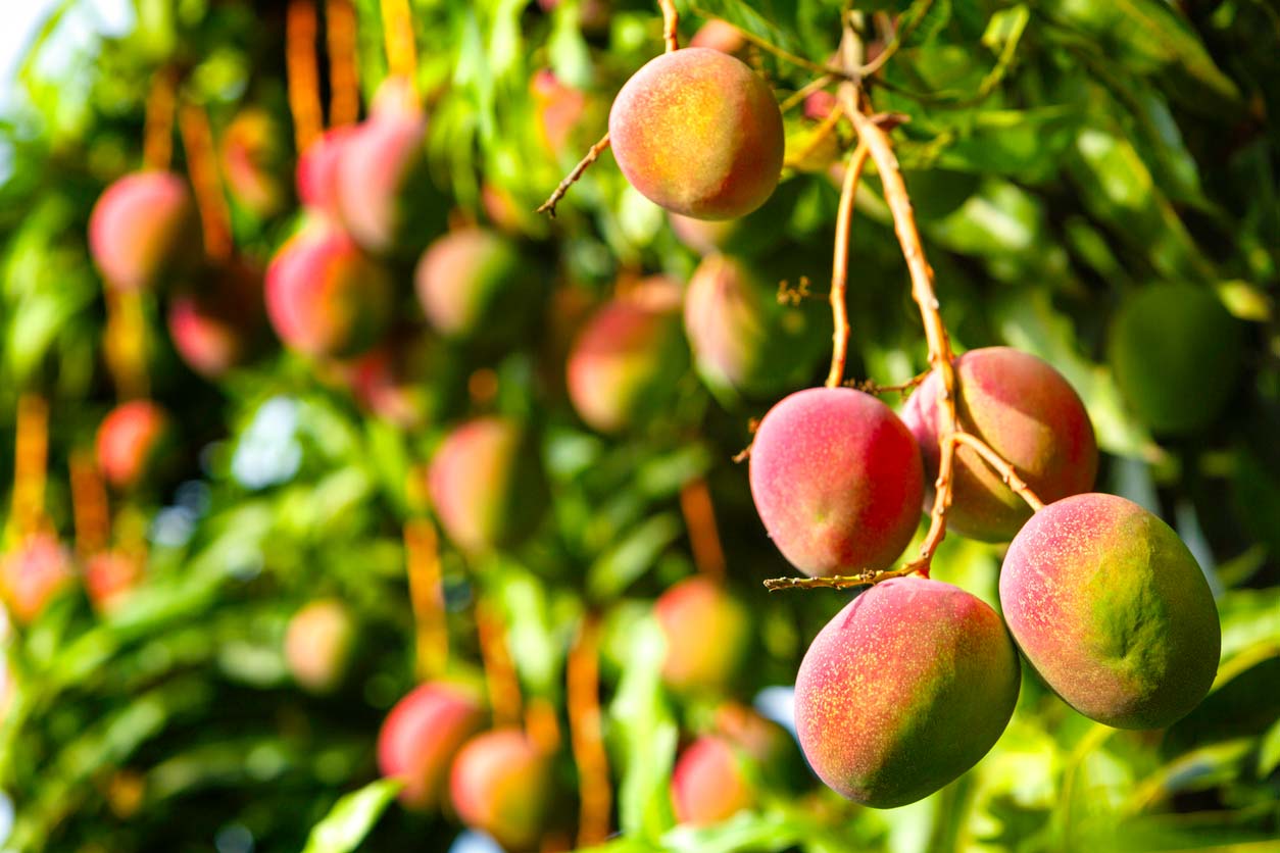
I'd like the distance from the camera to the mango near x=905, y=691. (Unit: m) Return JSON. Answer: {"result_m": 0.765}
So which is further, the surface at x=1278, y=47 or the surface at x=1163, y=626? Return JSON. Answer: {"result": "surface at x=1278, y=47"}
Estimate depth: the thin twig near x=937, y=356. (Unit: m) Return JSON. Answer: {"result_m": 0.841}
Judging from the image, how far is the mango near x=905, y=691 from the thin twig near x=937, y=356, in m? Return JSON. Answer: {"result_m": 0.154}
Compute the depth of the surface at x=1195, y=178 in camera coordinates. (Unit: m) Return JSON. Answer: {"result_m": 1.163}
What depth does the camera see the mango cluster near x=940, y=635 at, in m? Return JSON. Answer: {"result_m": 0.772}
